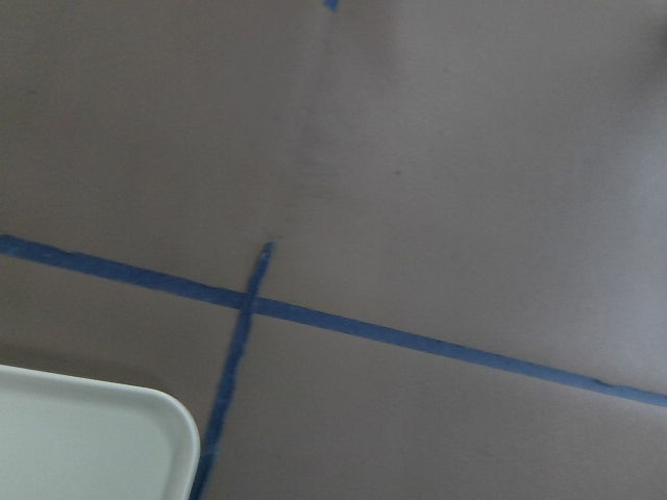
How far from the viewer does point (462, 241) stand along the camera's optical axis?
35.1cm

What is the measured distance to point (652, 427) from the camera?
0.403 metres

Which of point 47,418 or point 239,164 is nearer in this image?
point 47,418

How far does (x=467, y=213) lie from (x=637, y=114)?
22.3cm

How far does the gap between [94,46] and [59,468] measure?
0.225 meters

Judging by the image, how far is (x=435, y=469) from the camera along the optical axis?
0.320 m

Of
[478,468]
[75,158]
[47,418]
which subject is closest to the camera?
[47,418]

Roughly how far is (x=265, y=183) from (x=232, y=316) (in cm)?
8.3

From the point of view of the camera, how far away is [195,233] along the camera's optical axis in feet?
0.917

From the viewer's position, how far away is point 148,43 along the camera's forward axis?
0.927ft

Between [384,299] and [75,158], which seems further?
[384,299]

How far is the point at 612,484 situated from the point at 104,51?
46.9 cm

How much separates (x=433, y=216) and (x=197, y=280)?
0.168m

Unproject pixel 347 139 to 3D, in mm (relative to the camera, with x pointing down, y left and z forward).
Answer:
(-76, -9, 325)

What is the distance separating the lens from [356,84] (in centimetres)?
33.3

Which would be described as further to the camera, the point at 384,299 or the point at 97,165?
the point at 384,299

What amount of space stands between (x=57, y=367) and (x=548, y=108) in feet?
1.295

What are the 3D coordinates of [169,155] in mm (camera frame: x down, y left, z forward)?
(-56, 95, 279)

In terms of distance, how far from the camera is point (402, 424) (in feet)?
1.034

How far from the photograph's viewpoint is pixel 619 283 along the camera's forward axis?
1.337 ft

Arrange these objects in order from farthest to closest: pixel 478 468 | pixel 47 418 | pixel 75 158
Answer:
pixel 478 468 → pixel 75 158 → pixel 47 418

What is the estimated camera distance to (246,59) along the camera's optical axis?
304 millimetres

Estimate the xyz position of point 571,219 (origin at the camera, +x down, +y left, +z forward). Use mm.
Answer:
(-27, -194, 395)
